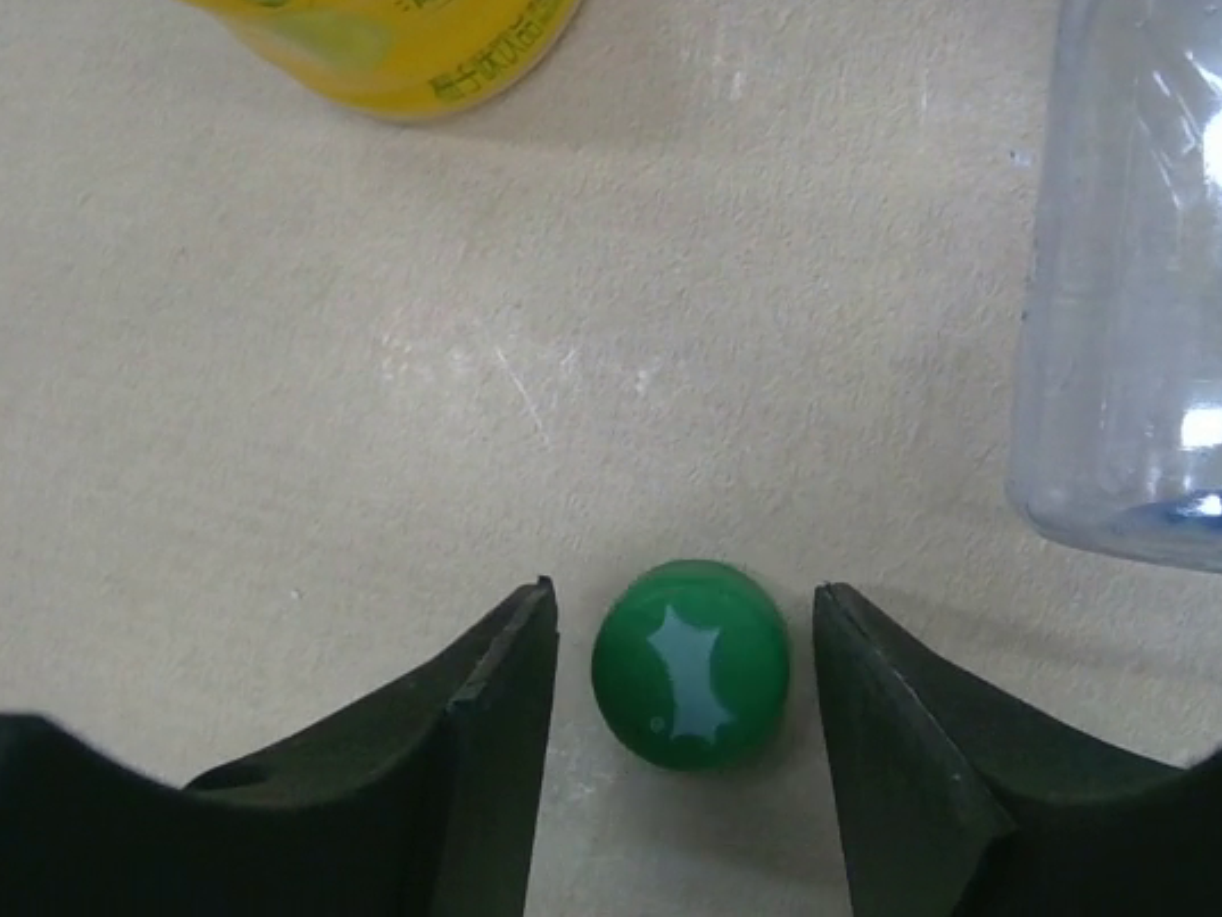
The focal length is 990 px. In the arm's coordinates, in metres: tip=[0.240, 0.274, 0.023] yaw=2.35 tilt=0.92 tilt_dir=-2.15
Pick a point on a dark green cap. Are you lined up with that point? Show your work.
Dark green cap: pixel (692, 638)
Going straight down, the gripper lands at: (684, 625)
Error right in the picture ≈ 0.002 m
Error up in the picture ≈ -0.001 m
Picture right, in the arm's axes = (cos(yaw), sin(yaw)) = (cos(2.35), sin(2.35)) = (-0.703, 0.711)
Picture up, in the arm's axes = (-sin(yaw), cos(yaw)) = (-0.711, -0.703)
Move = error right * picture right + error up * picture up = 0.002 * (-0.703, 0.711) + (-0.001) * (-0.711, -0.703) = (-0.001, 0.002) m
Target = tip + move = (0.240, 0.274) + (-0.001, 0.002) = (0.239, 0.276) m
Length of the move = sqrt((-0.001)^2 + 0.002^2) = 0.002 m
Lined up (within 0.02 m)? 0.002 < 0.02, so yes
